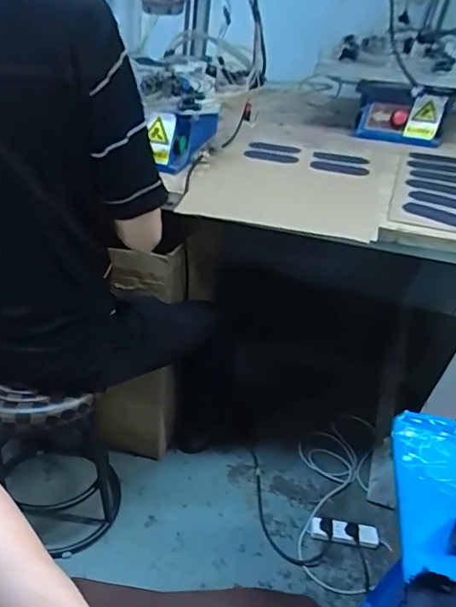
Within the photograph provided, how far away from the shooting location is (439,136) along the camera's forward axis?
159.3 cm

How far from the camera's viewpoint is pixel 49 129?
0.723 m

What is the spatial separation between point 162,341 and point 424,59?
38.94 inches

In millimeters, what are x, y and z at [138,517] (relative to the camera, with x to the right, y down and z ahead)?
(-233, 569, 1172)

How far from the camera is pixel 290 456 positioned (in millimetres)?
1442

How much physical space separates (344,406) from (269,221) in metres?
0.885

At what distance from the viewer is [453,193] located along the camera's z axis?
1.216 metres

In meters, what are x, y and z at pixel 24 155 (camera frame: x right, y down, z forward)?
(-0.304, -0.206, 0.753)

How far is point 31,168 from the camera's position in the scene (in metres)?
0.758

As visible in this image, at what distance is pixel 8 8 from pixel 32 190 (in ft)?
0.701

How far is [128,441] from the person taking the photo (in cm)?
133.5

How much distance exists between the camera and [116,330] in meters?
0.877

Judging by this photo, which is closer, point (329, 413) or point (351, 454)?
point (351, 454)

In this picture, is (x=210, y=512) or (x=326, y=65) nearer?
(x=210, y=512)

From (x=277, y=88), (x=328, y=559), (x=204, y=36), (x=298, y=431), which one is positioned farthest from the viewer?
(x=277, y=88)

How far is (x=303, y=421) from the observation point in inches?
63.74

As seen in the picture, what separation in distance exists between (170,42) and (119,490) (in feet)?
3.842

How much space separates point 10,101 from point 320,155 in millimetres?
792

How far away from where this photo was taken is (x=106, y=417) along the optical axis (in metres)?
1.332

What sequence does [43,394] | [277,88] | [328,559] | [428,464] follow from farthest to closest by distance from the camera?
[277,88], [328,559], [43,394], [428,464]

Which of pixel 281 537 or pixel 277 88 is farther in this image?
pixel 277 88

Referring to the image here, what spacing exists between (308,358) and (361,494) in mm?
495

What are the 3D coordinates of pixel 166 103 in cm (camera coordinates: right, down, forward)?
(-14.3, -39.2, 115.1)
